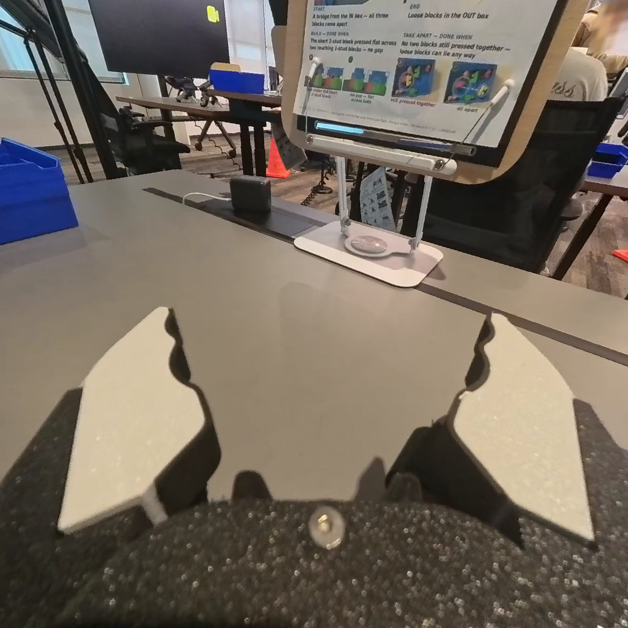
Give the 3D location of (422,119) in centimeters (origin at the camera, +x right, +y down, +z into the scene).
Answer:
(12.9, -22.7, 35.1)

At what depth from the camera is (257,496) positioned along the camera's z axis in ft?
0.20

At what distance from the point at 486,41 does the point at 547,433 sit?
398 millimetres

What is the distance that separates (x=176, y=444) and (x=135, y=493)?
0.036 ft

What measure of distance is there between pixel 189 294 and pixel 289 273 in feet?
0.45

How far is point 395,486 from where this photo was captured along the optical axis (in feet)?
0.19

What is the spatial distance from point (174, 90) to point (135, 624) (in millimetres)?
5227

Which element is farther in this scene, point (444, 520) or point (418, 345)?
point (418, 345)

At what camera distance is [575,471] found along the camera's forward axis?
0.06 metres

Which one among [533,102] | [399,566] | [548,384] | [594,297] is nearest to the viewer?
[399,566]

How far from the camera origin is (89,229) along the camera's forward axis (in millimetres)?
527

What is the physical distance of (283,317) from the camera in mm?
357

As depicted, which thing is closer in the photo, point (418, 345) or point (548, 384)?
point (548, 384)

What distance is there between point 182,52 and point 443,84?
15.821 ft

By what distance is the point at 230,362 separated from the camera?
29.7 cm

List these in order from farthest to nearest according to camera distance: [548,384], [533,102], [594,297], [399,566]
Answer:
[594,297] → [533,102] → [548,384] → [399,566]

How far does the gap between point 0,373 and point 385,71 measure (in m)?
0.50

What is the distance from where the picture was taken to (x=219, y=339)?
0.32 m

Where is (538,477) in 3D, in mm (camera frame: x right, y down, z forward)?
(46, 34, 58)

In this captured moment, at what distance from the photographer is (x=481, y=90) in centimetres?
31.2

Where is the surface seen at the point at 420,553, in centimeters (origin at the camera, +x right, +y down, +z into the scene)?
(1.7, 3.7, 4.4)

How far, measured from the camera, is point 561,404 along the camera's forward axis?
7.3cm
